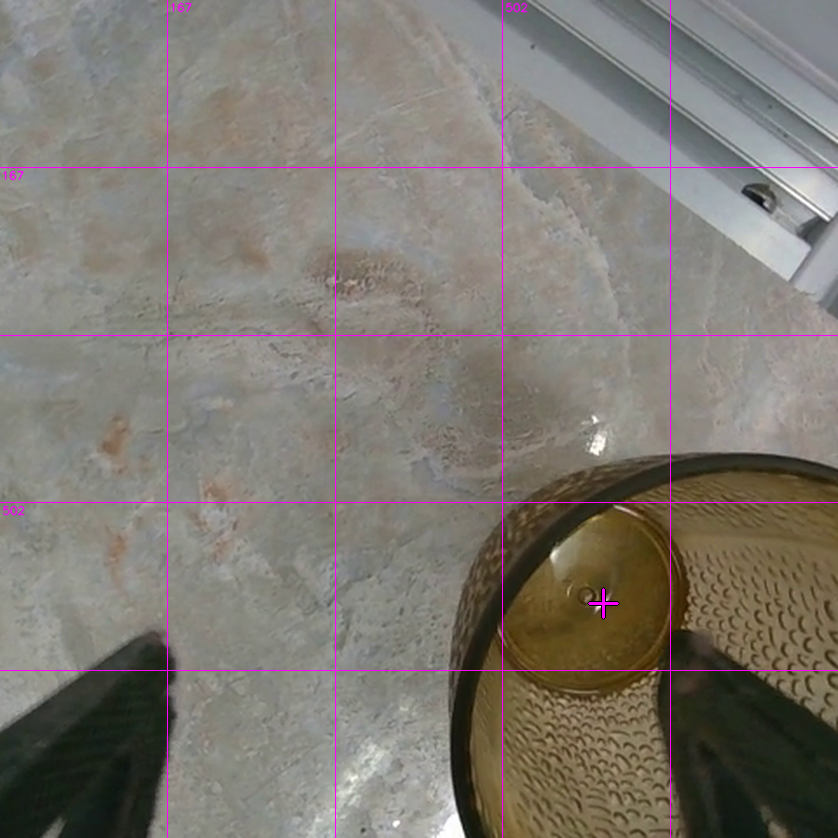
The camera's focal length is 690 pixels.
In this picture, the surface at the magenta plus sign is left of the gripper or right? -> right
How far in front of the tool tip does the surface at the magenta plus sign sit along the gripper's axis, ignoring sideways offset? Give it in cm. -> 5.8 cm
